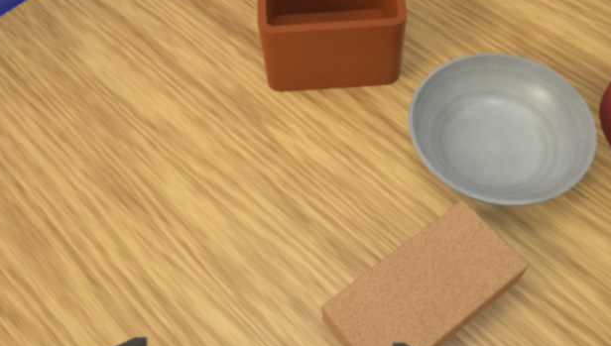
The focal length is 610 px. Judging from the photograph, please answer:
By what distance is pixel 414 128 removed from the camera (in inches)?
16.29

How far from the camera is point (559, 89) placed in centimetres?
42.6

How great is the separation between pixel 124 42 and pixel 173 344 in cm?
25.7

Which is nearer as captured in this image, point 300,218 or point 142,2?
point 300,218

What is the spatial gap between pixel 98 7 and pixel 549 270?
41.4 centimetres

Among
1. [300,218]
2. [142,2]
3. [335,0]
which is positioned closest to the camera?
[300,218]

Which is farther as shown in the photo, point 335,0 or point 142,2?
point 142,2

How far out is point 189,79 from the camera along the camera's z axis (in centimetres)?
48.0

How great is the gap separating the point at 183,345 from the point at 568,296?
23.8 centimetres

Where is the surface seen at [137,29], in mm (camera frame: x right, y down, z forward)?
(-141, -121, 510)

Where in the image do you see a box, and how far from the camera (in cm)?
(423, 291), 35.4 cm

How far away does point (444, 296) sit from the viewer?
0.352 metres

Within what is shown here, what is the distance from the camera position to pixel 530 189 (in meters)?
0.405

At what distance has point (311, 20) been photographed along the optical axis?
501mm

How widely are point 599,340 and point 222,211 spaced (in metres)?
0.248

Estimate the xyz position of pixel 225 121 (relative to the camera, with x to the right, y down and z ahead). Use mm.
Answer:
(-60, -39, 458)

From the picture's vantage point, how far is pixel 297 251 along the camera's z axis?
0.403 meters

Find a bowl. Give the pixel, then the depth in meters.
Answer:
(502,129), 0.437 meters

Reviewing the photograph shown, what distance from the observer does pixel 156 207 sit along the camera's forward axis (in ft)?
1.394
